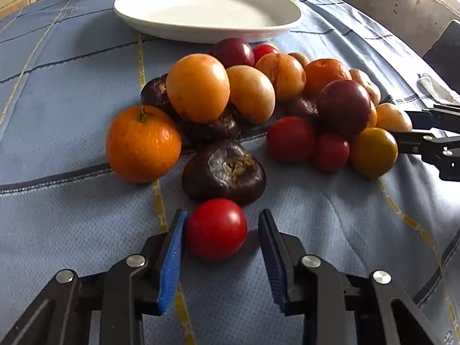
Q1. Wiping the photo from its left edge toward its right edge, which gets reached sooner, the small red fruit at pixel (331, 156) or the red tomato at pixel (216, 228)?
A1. the red tomato

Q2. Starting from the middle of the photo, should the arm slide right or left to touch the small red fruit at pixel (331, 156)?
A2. right

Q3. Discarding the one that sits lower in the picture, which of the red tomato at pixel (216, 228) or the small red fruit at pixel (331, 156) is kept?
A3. the small red fruit

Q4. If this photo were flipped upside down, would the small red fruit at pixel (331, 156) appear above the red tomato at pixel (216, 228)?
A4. no

